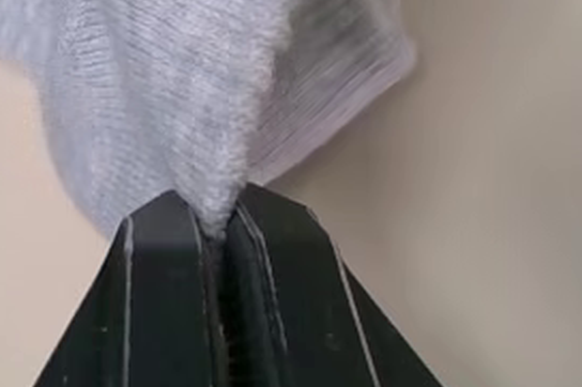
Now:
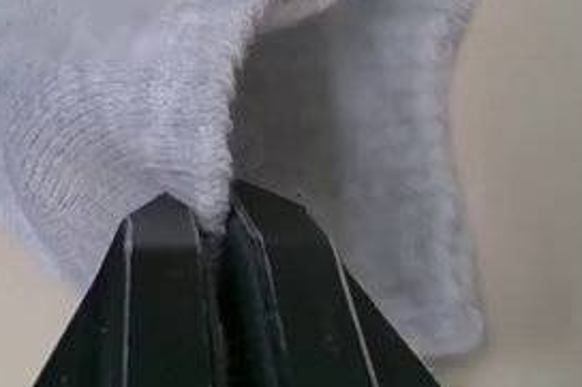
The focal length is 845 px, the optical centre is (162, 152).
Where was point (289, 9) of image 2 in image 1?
moved
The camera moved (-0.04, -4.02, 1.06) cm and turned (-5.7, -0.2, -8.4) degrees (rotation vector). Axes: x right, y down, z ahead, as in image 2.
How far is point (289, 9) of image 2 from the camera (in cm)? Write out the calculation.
Match in image 1: it moved, so can't triangulate
Depth by eye ≈ 12.1 cm
